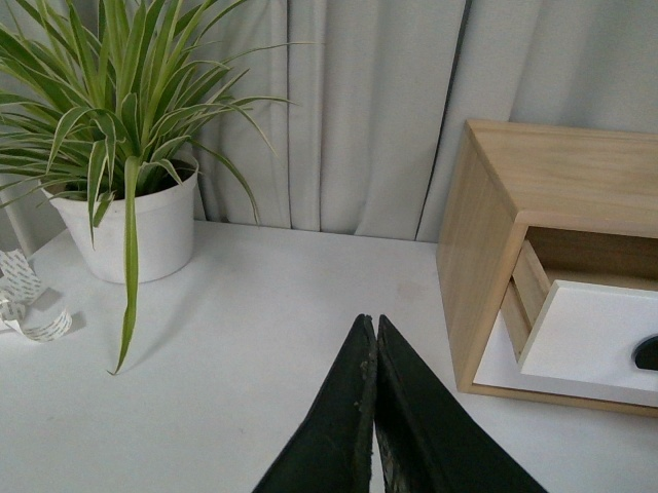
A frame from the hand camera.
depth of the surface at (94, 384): 41.0 cm
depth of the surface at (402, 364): 7.8 cm
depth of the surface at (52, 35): 42.7 cm
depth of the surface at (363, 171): 61.6 cm
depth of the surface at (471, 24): 47.5 cm
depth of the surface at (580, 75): 51.1 cm
